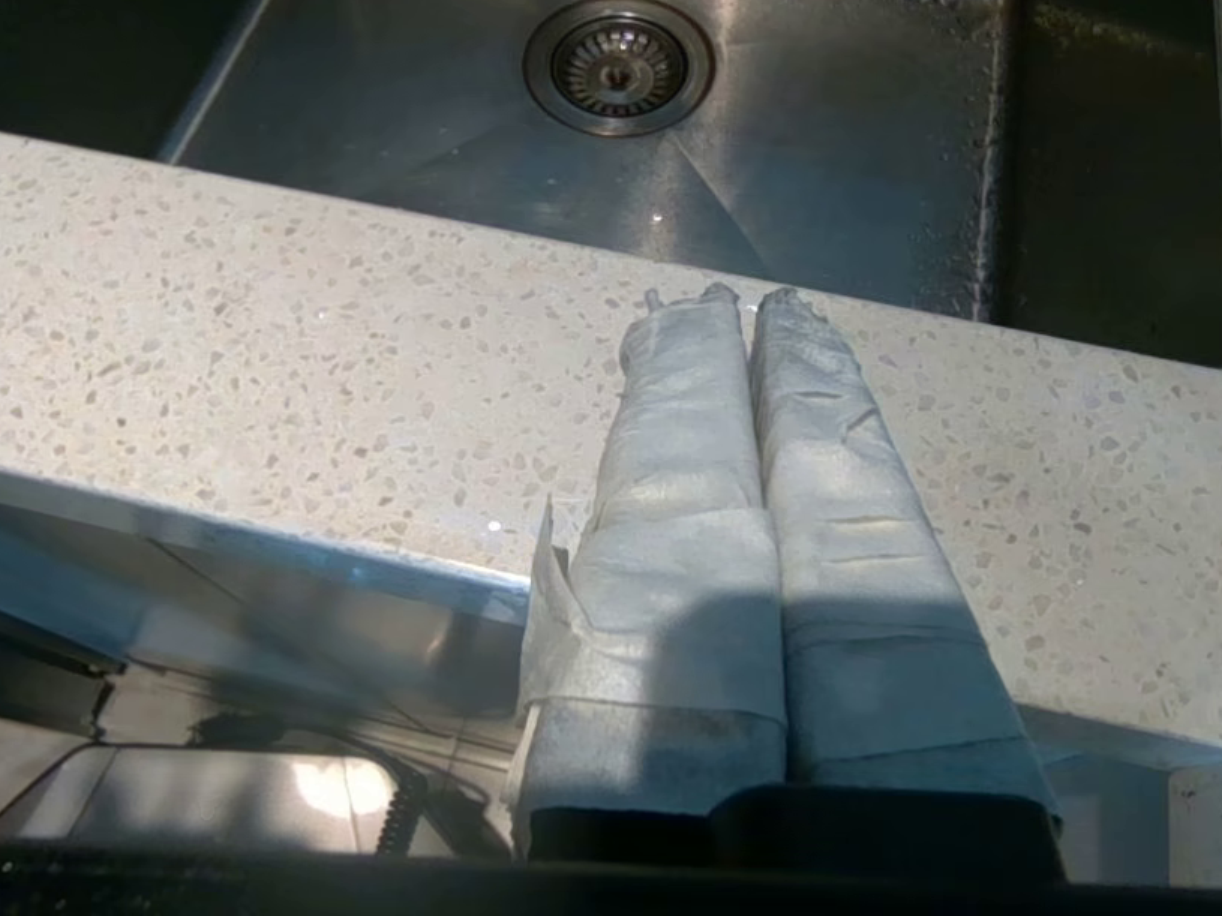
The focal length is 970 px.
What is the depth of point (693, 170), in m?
0.568
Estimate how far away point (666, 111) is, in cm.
58.4
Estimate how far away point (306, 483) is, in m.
0.237
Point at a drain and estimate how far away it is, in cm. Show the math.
Position in the image: (619, 51)
Opposite edges: (525, 65), (711, 65)
Size in pixels = 711 − 525 = 186 px
True size ≈ 11.5 cm
Depth = focal length × true size ÷ size in pixels = 970 × 11.5 ÷ 186 = 60.0 cm
